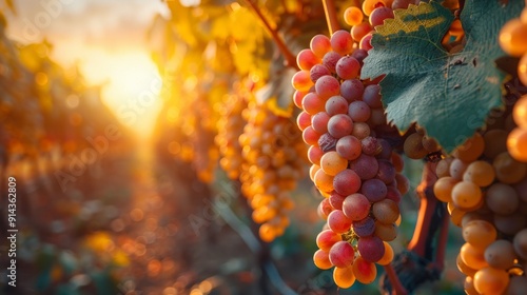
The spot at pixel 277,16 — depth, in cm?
66.8 cm
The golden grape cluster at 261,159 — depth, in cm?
68.2 cm
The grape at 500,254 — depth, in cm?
36.0 cm
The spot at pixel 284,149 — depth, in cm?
67.6 cm
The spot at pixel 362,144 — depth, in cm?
41.3 cm
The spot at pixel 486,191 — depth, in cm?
36.9 cm
